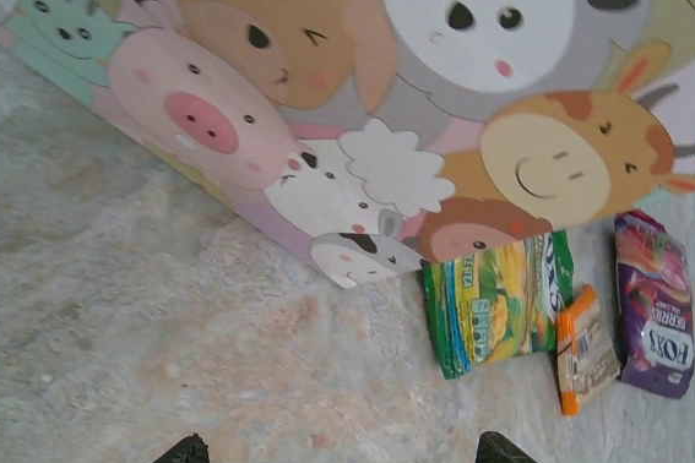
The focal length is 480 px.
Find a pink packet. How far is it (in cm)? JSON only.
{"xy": [656, 305], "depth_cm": 43.6}
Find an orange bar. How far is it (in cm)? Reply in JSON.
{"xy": [585, 350], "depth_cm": 34.8}
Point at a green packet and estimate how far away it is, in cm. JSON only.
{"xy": [490, 305], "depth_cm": 27.7}
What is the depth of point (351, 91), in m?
0.138
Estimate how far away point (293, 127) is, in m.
0.159
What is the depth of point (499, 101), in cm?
12.6
